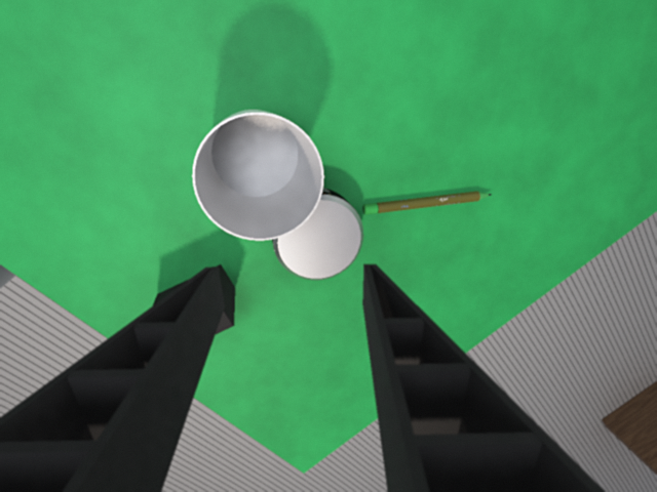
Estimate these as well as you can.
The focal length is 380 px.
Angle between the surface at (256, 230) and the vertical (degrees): 1
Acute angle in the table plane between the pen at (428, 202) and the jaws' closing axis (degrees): 2
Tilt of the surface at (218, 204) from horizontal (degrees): 88
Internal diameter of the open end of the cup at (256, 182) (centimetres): 8
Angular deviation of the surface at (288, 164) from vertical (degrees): 90
